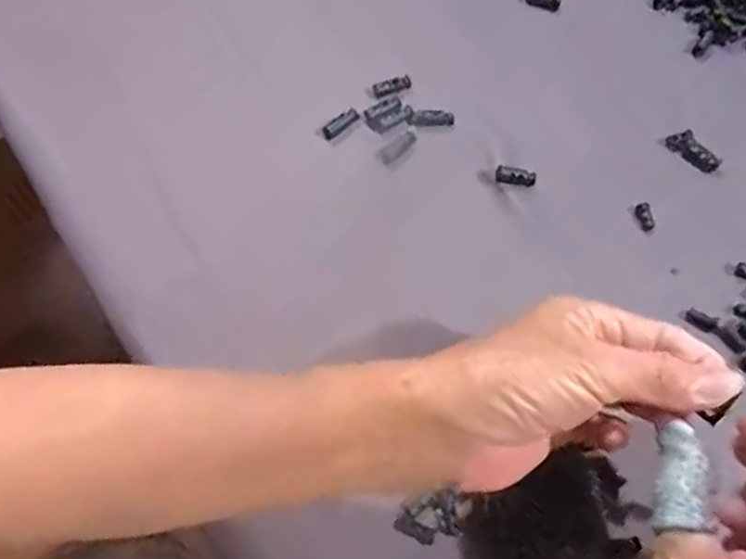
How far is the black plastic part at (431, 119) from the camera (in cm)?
44.0
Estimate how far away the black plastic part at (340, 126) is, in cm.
43.0
